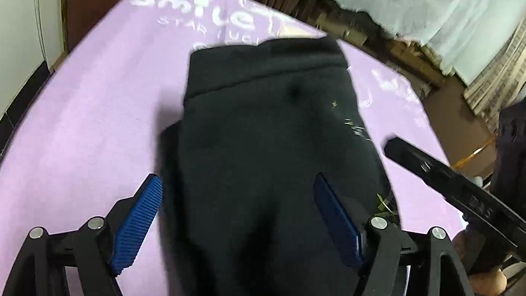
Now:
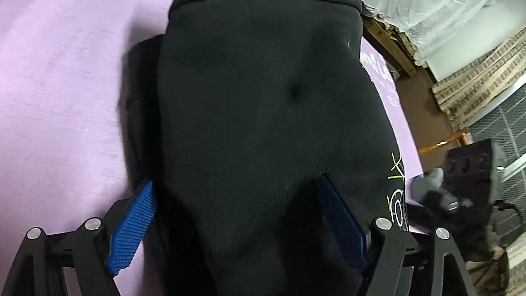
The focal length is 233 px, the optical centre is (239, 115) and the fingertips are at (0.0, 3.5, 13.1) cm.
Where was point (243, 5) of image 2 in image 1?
[239, 90]
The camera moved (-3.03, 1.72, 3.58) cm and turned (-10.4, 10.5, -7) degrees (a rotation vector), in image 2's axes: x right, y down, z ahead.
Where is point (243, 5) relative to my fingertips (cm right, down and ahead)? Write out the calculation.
Same point in image 1: (239, 90)
Lens distortion: small
Without the rotation = (239, 90) rotated by (10.4, -10.5, 7) degrees = (201, 43)
Disparity in x = 201 - 243 = -42 px
Pixels from centre = 201 - 239 = -38 px
Depth = (focal length · move right - pixels from centre · move ahead) / disparity = (233 · (-3.03) - (-38) · 3.58) / (-42) = (-705.99 - (-136.04)) / (-42) = -569.95 / (-42) = 13.6 cm
Right of the camera ≈ 0.2 cm
Down from the camera ≈ -7.0 cm
From the fingertips = (right, down, depth) - fingertips = (0.2, -7.0, 13.6) - (0.0, 3.5, 13.1) = (0.2, -10.5, 0.5) cm
If I closed now, would that point be between the fingertips? no
